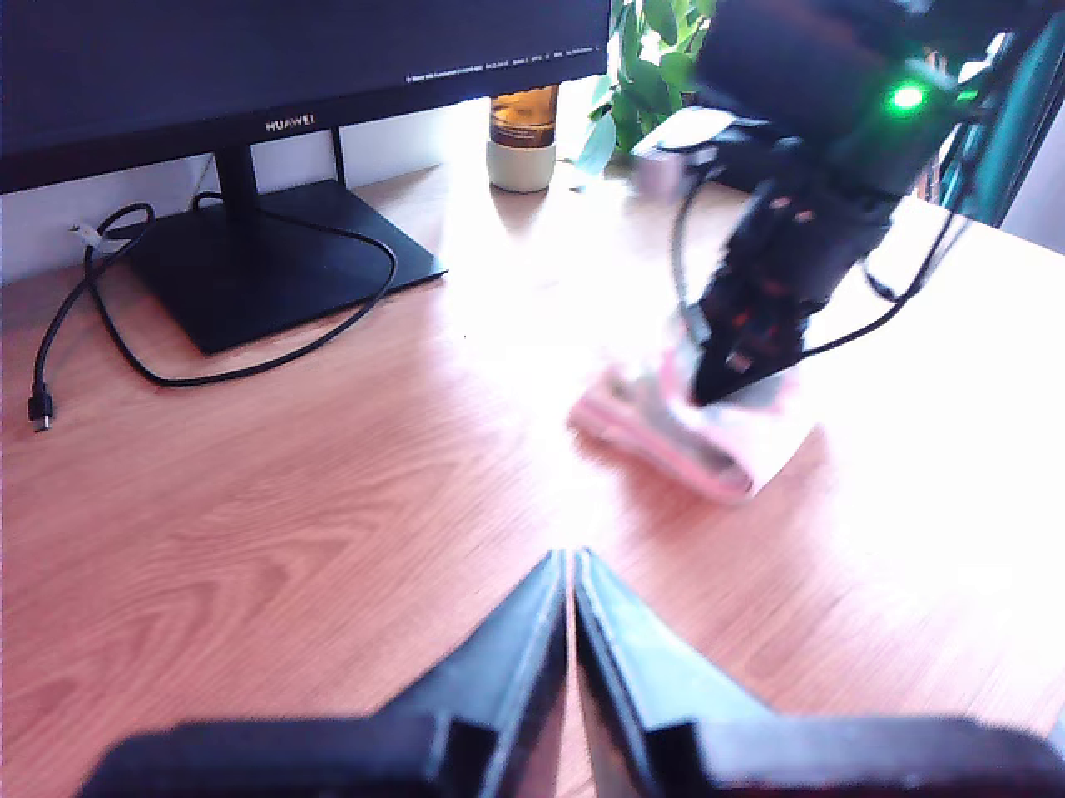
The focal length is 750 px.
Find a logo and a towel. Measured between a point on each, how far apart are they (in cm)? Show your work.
Logo: at (278, 125), depth ≈ 45.4 cm
Towel: at (726, 448), depth ≈ 42.9 cm
Gap across the image ≈ 32.6 cm
Depth gap = 45.4 - 42.9 = 2.5 cm
Total distance = √(gap across the image² + depth gap²) = √(32.6² + 2.5²) = 32.7 cm
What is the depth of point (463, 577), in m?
0.349
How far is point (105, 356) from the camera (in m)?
0.451
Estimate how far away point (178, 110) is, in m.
0.415
